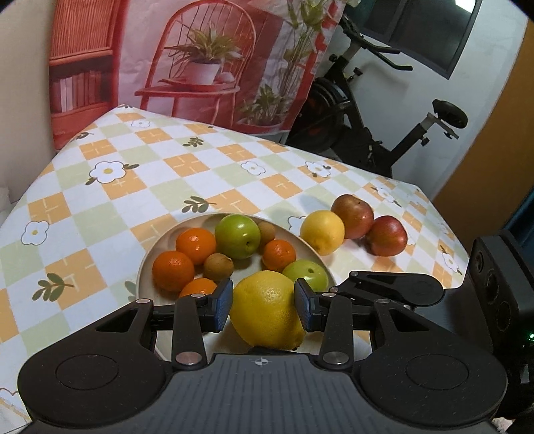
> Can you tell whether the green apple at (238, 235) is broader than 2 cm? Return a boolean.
true
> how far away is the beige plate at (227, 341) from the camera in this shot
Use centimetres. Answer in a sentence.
It's 19.7 cm away.
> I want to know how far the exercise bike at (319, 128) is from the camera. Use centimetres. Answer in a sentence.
It's 138.8 cm away.
